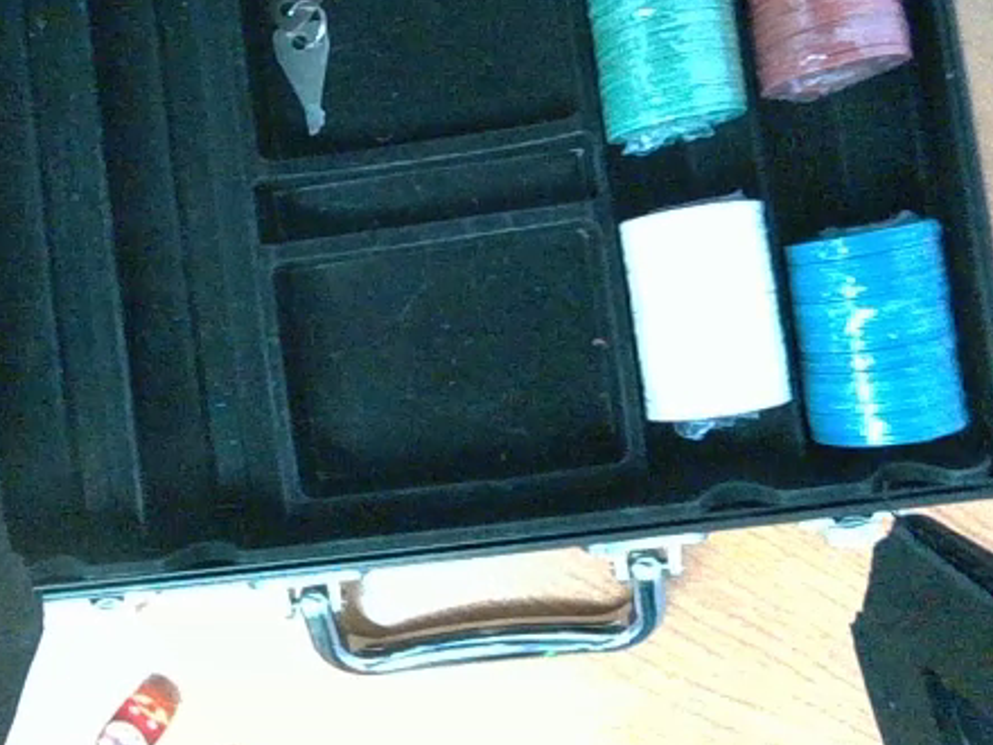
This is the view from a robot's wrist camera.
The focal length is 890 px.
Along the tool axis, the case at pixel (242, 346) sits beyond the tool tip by 15.8 cm.
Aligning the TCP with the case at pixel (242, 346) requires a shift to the left.
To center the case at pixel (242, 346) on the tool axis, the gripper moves 6.2 cm to the left and 7.3 cm down.
